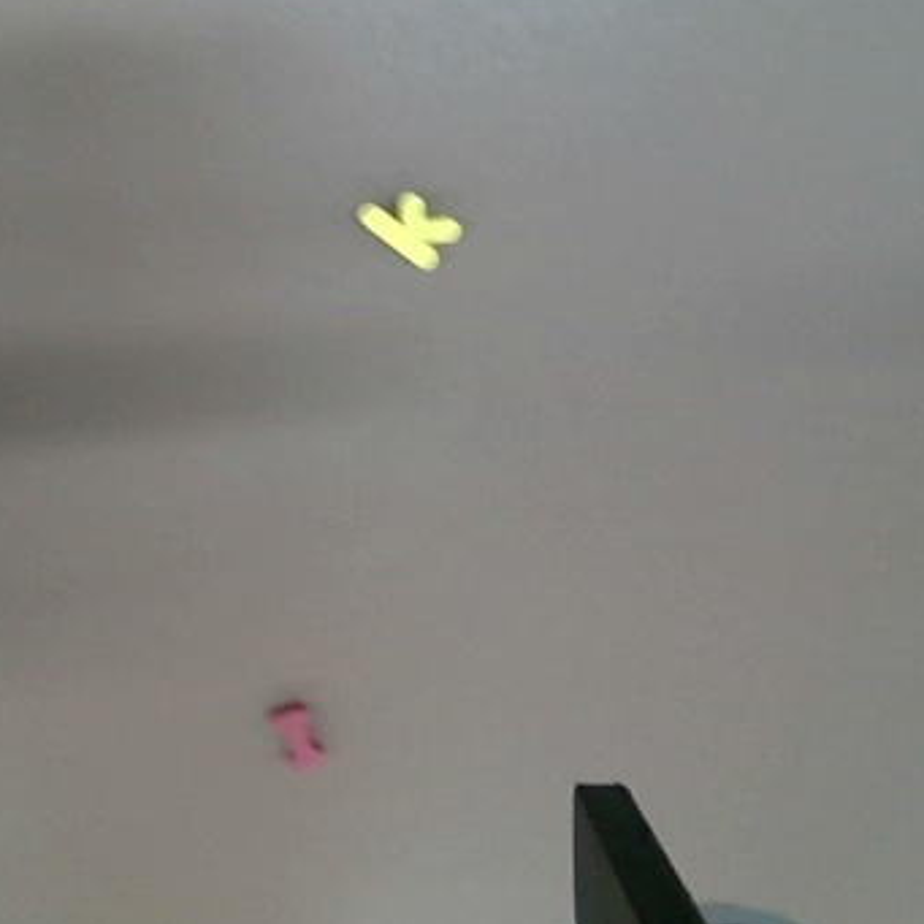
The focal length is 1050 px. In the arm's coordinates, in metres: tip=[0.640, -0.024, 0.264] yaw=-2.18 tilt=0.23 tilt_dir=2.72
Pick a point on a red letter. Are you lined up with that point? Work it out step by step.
Red letter: at (299, 735)
Where the gripper would land: (268, 348)
Gap right in the image ≈ 0.009 m
Gap up in the image ≈ -0.182 m
Image right, in the arm's axes = (cos(yaw), sin(yaw)) = (cos(-2.18), sin(-2.18)) = (-0.572, -0.820)
Image up, in the arm's axes = (-sin(yaw), cos(yaw)) = (0.820, -0.572)
Move = gap right × image right + gap up × image up = 0.009 × (-0.572, -0.820) + (-0.182) × (0.820, -0.572) = (-0.154, 0.097) m
Target = tip + move = (0.640, -0.024) + (-0.154, 0.097) = (0.486, 0.073) m
Distance to move = √((-0.154)² + 0.097²) = 0.182 m
Lined up (within 0.02 m)? 0.182 ≥ 0.02, so no
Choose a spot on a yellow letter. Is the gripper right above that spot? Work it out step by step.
Yellow letter: at (407, 231)
Where the gripper would land: (268, 348)
Gap right in the image ≈ 0.055 m
Gap up in the image ≈ 0.046 m
Image right, in the arm's axes = (cos(yaw), sin(yaw)) = (cos(-2.18), sin(-2.18)) = (-0.572, -0.820)
Image up, in the arm's axes = (-sin(yaw), cos(yaw)) = (0.820, -0.572)
Move = gap right × image right + gap up × image up = 0.055 × (-0.572, -0.820) + 0.046 × (0.820, -0.572) = (0.006, -0.071) m
Target = tip + move = (0.640, -0.024) + (0.006, -0.071) = (0.646, -0.095) m
Distance to move = √(0.006² + (-0.071)²) = 0.071 m
Lined up (within 0.02 m)? 0.071 ≥ 0.02, so no
